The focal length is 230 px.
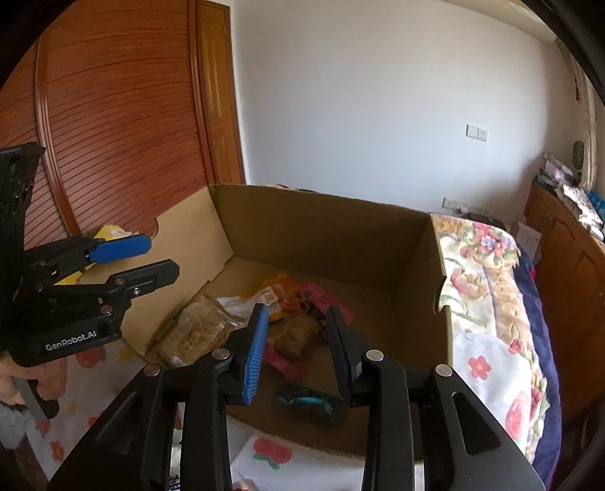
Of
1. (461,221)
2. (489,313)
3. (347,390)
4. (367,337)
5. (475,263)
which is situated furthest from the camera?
(461,221)

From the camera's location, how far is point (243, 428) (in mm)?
161

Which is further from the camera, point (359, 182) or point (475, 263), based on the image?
point (359, 182)

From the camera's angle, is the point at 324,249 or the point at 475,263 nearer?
the point at 324,249

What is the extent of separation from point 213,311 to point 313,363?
130mm

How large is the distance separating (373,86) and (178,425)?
182.5 centimetres

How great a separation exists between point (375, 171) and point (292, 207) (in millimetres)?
1584

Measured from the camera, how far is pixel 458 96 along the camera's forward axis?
1.015 m

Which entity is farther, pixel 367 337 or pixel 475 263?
pixel 475 263

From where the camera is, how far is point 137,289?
0.119m

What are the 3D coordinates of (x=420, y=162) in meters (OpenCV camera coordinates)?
(0.896, -0.639, 1.429)

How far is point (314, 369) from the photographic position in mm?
210

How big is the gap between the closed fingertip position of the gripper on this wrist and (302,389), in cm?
10.4

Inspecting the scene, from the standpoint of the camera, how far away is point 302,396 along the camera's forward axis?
17.7 cm

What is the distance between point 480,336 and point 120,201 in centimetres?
98.3

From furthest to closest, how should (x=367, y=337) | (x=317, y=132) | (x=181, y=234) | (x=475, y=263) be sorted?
1. (x=317, y=132)
2. (x=475, y=263)
3. (x=181, y=234)
4. (x=367, y=337)

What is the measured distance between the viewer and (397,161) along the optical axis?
59.38 inches

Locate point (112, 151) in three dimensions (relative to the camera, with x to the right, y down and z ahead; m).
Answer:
(-0.612, -0.330, 0.543)

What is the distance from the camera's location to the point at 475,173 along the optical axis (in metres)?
1.256

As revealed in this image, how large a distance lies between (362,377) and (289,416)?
15.5cm

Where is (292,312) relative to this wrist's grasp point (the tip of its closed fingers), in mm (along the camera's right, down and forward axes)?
(-6, 32, 126)

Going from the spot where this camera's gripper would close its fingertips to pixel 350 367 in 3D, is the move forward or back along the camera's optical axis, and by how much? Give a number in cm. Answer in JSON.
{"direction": "back", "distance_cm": 6.0}

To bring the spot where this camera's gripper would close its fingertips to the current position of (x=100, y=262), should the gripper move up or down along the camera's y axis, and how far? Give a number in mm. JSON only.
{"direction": "up", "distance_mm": 27}

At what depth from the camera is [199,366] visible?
0.068 meters

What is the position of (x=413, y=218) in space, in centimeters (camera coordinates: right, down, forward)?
(12.5, -3.4, 22.6)

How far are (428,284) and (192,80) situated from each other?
1.092 m

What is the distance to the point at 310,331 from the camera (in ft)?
0.723
